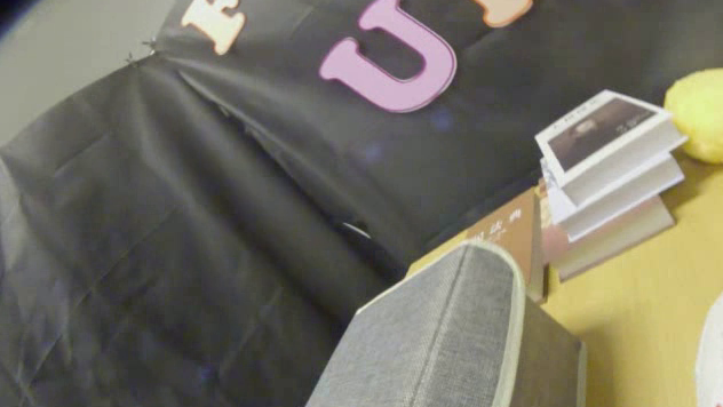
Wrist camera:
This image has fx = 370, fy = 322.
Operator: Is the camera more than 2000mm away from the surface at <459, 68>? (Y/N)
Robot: N
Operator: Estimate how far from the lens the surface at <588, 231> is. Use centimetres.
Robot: About 38.6cm
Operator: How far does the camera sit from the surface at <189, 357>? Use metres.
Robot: About 0.771m
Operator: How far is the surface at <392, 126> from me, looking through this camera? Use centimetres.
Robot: About 94.7cm
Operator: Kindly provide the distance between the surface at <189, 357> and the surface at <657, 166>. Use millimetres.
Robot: About 986mm
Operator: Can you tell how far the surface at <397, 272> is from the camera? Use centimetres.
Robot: About 110.4cm
